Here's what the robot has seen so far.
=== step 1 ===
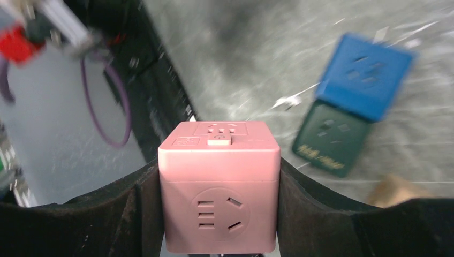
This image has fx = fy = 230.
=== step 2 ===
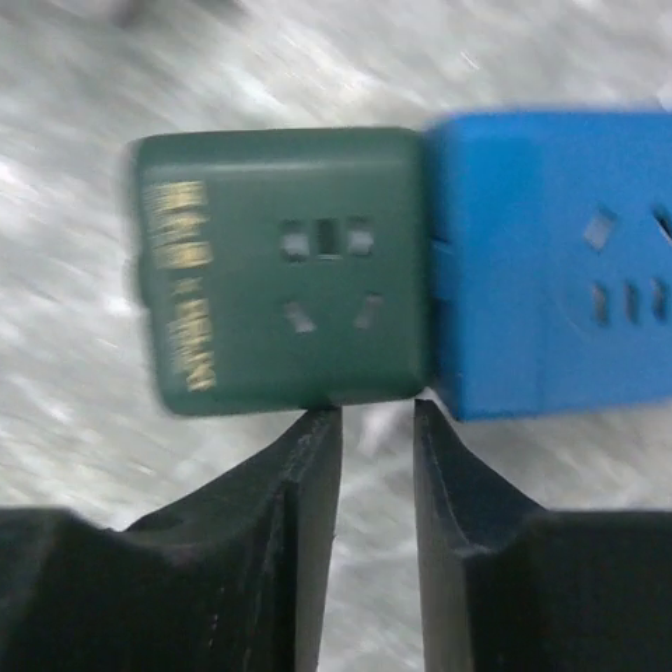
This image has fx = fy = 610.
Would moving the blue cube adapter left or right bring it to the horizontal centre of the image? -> left
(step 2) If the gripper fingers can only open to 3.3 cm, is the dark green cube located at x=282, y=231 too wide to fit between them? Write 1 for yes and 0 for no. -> 1
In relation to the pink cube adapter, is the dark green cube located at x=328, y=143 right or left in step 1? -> right
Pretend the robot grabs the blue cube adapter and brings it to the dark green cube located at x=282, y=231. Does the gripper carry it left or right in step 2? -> left
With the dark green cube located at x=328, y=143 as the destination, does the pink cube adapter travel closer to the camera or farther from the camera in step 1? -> farther
